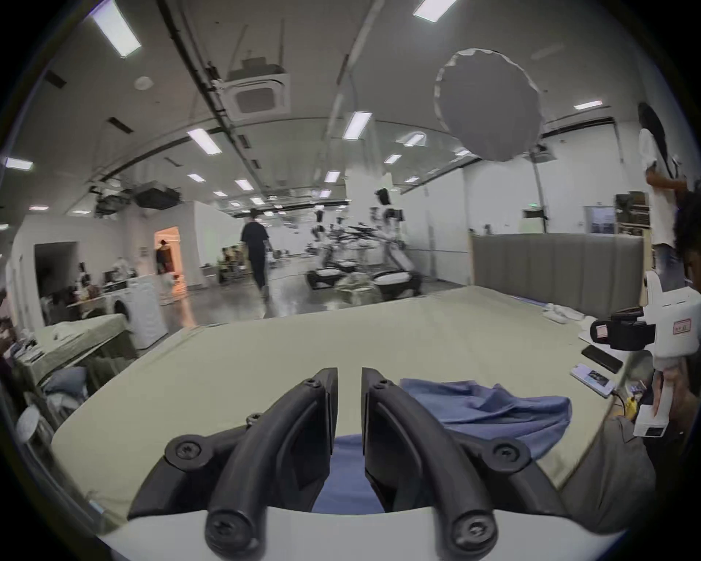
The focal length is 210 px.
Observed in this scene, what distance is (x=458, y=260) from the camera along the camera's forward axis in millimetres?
2926

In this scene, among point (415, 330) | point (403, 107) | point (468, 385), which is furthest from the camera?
point (403, 107)

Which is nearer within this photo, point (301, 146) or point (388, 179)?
point (388, 179)

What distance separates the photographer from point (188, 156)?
5274 mm

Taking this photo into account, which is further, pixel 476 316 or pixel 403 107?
pixel 403 107

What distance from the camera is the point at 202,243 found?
5965 mm

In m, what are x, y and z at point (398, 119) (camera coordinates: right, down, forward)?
(1.702, -5.756, 5.784)

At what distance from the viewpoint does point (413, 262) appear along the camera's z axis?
434.5 centimetres

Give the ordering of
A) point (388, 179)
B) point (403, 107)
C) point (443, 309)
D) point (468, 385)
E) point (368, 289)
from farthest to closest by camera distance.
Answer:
point (403, 107), point (388, 179), point (368, 289), point (443, 309), point (468, 385)

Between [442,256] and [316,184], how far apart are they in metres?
7.346

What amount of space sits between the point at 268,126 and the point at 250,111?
3892 millimetres

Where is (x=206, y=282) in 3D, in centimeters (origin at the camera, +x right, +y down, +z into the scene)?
(-491.8, 4.4, 599.1)

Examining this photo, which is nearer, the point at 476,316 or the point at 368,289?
the point at 476,316

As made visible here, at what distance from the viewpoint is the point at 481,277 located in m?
1.223

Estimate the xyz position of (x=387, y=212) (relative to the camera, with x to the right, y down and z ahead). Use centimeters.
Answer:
(48.6, -91.0, 260.4)

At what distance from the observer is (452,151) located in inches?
289.67

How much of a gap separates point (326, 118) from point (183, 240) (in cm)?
630.5

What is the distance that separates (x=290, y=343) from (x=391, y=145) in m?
8.982

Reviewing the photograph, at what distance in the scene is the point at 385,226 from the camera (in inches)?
108.13

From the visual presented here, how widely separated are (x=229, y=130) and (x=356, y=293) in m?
4.613

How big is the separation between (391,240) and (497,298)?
1.842m

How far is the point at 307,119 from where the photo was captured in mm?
5279

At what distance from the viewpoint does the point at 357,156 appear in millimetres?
5872
